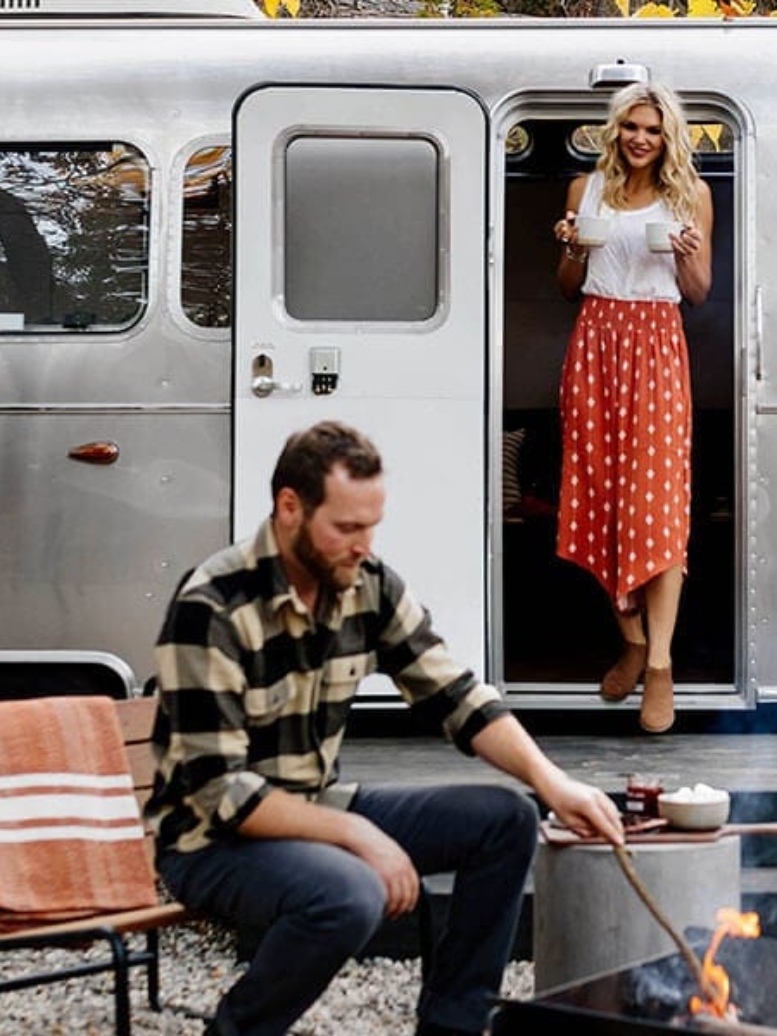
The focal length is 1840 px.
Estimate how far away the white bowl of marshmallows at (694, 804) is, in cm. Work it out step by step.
Edges: (658, 807), (730, 807)
Physical size ≈ 15.0 cm
Apparent size = 730 - 658 = 72 px
Distance from the camera = focal length · physical size / apparent size = 1840 · 15.0 / 72 = 383.3 cm
